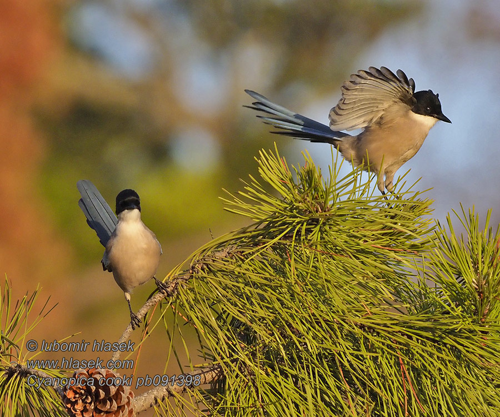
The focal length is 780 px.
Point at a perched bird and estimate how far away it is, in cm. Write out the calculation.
Position in the image: (370, 113)
Endpoints: (248, 107), (450, 122)
Size in pixels = √((450 - 248)² + (122 - 107)²) = 203 px
Real size ≈ 29.0 cm
Depth = focal length · real size / size in pixels = 780 · 29.0 / 203 = 111.4 cm
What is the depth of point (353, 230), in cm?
70.1
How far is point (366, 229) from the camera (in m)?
0.700
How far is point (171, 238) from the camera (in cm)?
148.0
